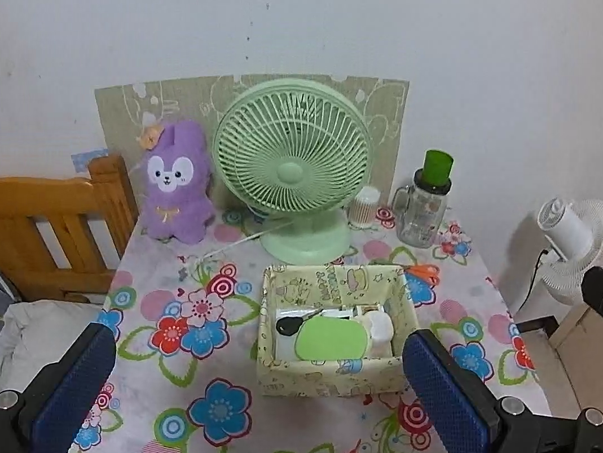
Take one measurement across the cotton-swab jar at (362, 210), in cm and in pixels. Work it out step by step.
Real span ≈ 8.8 cm
Endpoints: (357, 227), (370, 186)
Apparent span = √((370 − 357)² + (227 − 186)²) = 43 px
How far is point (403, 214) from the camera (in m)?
0.632
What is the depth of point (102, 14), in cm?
48.5
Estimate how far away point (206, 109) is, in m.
0.616
